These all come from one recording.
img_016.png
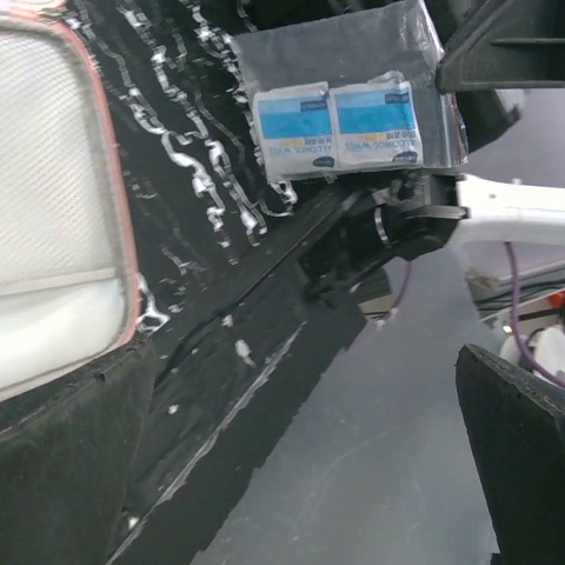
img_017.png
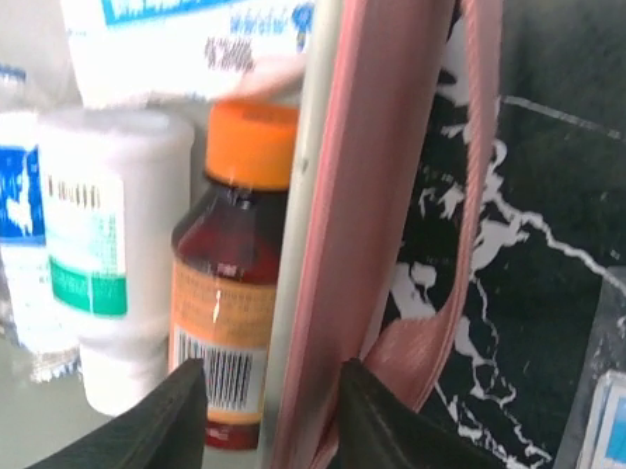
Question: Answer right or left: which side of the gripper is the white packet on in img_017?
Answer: left

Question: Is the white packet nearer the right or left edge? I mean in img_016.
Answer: right

